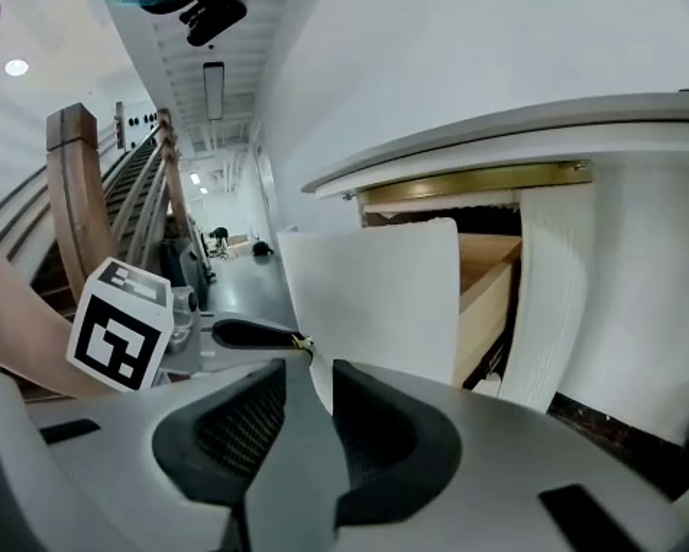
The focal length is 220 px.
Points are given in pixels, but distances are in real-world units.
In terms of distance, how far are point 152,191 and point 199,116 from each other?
2.23 meters

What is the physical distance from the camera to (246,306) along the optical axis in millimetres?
1826

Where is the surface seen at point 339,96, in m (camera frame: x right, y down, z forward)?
(0.007, -0.989, 0.990)

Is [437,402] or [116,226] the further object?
[116,226]

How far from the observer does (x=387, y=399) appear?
0.08 m

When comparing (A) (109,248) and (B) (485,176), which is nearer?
(B) (485,176)

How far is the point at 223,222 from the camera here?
14.517 ft

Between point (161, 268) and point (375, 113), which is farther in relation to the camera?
point (161, 268)

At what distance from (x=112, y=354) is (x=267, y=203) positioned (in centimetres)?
375.5

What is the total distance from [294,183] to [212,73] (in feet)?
4.56

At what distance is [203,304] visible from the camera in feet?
6.45

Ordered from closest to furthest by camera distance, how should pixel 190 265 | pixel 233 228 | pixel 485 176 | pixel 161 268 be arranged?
pixel 485 176 → pixel 161 268 → pixel 190 265 → pixel 233 228

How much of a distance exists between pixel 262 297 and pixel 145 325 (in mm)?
1992

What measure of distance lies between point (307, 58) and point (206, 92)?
1.39 metres

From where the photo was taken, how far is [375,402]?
84 millimetres

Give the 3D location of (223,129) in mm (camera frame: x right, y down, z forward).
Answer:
(-1987, -2483, 2855)

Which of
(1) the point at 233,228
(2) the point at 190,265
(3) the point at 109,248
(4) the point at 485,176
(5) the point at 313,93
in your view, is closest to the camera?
(4) the point at 485,176

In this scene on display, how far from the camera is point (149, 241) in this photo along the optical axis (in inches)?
47.90

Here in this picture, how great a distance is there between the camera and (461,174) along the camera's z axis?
7.45 inches

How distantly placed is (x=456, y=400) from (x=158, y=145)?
265.5 centimetres

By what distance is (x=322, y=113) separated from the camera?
3.914 ft

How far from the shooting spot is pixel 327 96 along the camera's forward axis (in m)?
1.07

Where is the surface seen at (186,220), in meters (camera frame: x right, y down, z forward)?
(-1.858, -0.629, 2.109)
